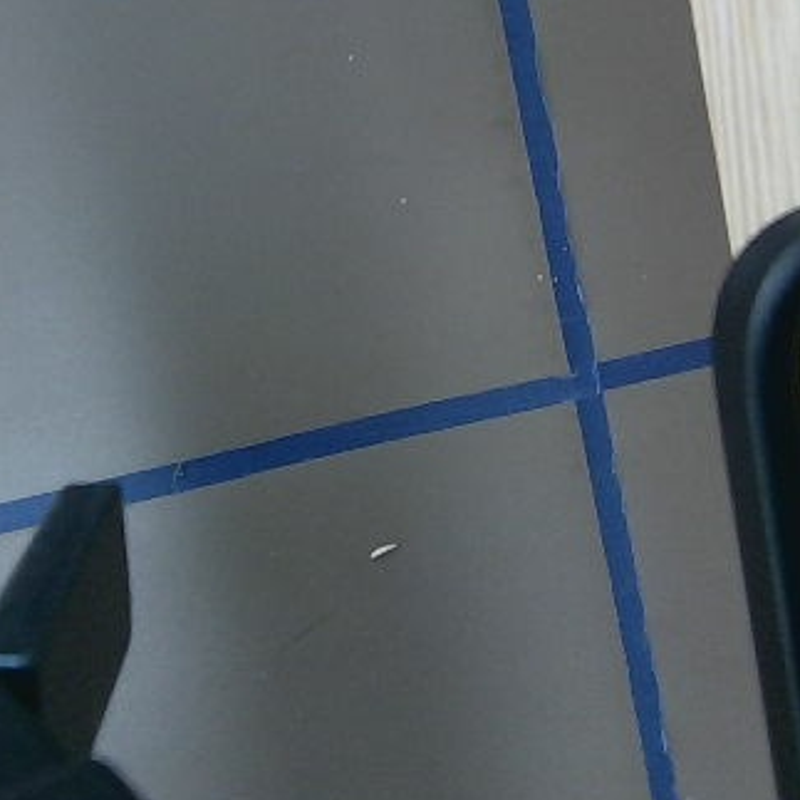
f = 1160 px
Estimate the distance between the fingertips and the handle at [766, 484]. Roughly is fine. Reply in plain English. -> Distance is 4 centimeters.
